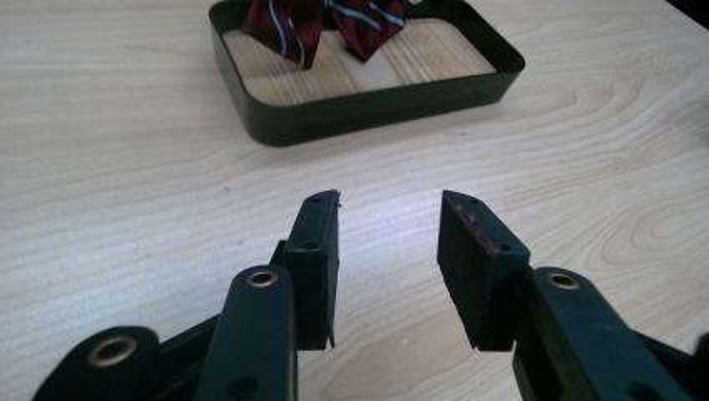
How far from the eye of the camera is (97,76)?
20.3cm

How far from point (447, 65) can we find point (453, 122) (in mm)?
51

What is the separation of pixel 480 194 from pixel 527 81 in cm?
14.2

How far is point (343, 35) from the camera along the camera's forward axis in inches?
9.34

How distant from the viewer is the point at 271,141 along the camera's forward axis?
19.8cm

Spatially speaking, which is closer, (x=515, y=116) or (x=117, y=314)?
(x=117, y=314)

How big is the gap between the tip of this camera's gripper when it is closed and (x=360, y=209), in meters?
0.079

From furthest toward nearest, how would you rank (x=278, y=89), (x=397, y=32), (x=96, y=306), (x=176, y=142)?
(x=397, y=32) → (x=278, y=89) → (x=176, y=142) → (x=96, y=306)

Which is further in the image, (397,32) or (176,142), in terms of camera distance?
(397,32)

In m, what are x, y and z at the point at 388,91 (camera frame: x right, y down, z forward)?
(0.019, -0.061, 0.202)

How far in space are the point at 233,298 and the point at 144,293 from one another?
4.19 inches

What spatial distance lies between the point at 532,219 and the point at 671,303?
87 millimetres

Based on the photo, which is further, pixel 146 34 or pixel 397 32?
pixel 397 32

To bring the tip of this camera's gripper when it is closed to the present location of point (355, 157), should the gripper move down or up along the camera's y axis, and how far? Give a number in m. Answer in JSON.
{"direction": "up", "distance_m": 0.032}

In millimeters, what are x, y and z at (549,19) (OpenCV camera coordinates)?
(204, -191, 377)

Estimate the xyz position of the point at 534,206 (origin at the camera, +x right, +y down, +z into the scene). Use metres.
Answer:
(0.110, 0.003, 0.221)

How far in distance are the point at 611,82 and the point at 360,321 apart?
328 millimetres

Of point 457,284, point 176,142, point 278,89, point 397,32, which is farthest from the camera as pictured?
point 397,32

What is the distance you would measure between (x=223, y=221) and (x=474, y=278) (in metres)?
0.127

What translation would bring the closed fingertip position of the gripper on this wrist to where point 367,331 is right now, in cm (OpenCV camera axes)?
(-0.4, 4.9, 4.4)

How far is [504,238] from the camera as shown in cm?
7.7

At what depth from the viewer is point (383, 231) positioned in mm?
188

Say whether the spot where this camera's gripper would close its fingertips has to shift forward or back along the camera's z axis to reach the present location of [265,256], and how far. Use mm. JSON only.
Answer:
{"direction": "forward", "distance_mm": 53}

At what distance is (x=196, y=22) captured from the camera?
0.248m

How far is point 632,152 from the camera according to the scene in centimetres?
27.4

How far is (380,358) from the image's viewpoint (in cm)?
15.3

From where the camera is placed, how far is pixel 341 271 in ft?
0.559
